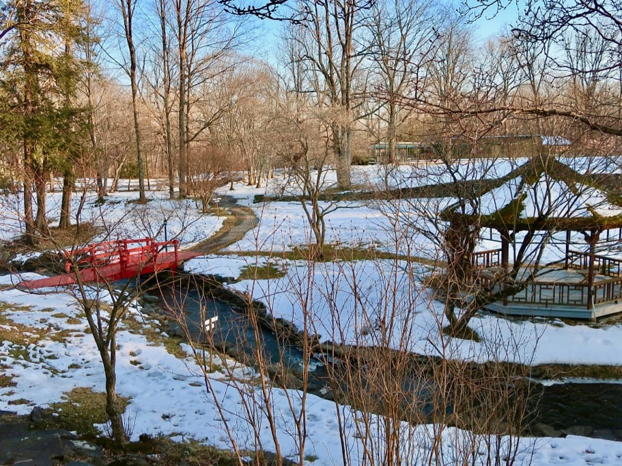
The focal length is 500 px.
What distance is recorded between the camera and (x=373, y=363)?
2984mm

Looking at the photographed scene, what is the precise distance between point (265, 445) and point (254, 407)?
353cm

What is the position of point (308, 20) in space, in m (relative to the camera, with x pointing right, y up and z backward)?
(-0.02, 1.21, -2.84)

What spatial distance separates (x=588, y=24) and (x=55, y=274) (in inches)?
277

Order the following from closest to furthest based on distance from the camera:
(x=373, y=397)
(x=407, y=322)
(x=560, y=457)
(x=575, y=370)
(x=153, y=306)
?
1. (x=407, y=322)
2. (x=373, y=397)
3. (x=560, y=457)
4. (x=575, y=370)
5. (x=153, y=306)

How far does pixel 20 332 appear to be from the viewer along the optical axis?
28.8 feet

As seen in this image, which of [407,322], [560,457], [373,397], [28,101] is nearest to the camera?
[407,322]

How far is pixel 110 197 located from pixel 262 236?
1522 cm

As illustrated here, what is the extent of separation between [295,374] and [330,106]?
1568cm

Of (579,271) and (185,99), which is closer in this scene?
(579,271)

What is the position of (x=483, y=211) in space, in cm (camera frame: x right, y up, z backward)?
(349, 43, -1008)

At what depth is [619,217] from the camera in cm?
987

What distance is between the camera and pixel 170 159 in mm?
26996

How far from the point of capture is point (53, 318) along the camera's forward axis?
9.93 meters

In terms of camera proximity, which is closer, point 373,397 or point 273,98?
point 373,397

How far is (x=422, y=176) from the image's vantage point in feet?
26.1

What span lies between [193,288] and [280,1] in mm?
11772

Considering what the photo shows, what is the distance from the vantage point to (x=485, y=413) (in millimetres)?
3655

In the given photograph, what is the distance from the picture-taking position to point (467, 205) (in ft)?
35.2

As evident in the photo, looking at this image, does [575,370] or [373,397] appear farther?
[575,370]

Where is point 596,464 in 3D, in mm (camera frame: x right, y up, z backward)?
(3106, -2518, -5418)

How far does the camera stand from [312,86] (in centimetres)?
3350

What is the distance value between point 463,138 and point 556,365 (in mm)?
6906
